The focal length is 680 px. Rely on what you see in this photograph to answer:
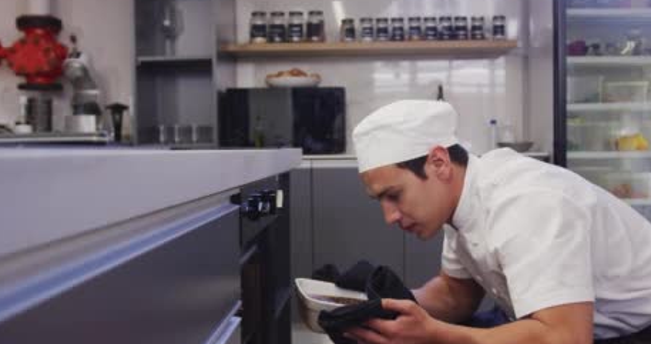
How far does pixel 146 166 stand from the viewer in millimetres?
540

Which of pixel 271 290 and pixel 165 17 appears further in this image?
pixel 165 17

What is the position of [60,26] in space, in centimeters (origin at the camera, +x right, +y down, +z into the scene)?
(-154, -84, 402)

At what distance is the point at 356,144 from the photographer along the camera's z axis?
153 cm

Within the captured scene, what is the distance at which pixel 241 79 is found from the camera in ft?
13.6

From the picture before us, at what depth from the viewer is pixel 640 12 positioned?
338cm

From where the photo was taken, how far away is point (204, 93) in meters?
4.08

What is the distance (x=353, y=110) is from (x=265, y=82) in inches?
22.3

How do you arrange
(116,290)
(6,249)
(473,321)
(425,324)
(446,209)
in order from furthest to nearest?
(473,321) → (446,209) → (425,324) → (116,290) → (6,249)

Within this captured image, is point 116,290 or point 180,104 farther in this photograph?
point 180,104

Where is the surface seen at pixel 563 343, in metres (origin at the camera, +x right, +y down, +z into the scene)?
(0.44, 0.31, 1.21)

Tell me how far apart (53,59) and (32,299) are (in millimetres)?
3825

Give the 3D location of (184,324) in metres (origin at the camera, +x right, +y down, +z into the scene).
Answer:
(-0.15, 0.17, 0.74)

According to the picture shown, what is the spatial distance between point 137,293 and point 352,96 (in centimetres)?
362

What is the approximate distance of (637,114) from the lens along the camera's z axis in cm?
364

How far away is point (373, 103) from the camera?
13.5 feet

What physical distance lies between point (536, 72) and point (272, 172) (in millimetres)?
2756

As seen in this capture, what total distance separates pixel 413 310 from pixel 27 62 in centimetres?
331

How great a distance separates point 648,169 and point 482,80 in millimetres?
1083

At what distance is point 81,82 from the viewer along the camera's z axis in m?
3.94

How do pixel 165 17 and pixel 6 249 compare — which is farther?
pixel 165 17

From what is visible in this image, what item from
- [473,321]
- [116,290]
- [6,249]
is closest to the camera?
[6,249]

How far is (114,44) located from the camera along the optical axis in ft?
13.5
